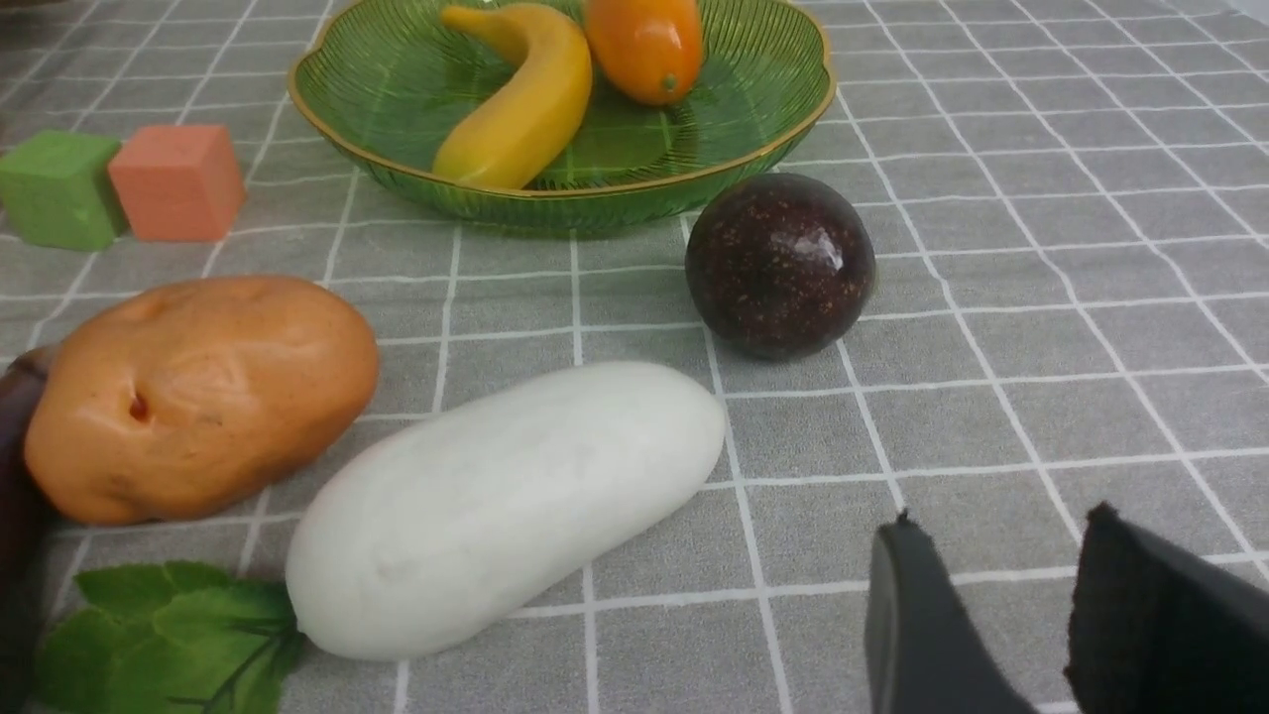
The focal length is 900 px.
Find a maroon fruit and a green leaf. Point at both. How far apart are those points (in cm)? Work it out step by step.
Maroon fruit: pixel (779, 262), depth ≈ 29.3 cm
Green leaf: pixel (170, 620), depth ≈ 21.4 cm
Difference across the image ≈ 18.2 cm
Depth difference = 29.3 − 21.4 = 7.9 cm
Total distance = √(difference across the image² + depth difference²) = √(18.2² + 7.9²) = 19.8 cm
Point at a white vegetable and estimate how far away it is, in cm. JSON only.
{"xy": [506, 506], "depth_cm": 22.3}
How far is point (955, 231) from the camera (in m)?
0.39
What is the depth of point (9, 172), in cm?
35.5
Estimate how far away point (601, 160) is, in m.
0.43
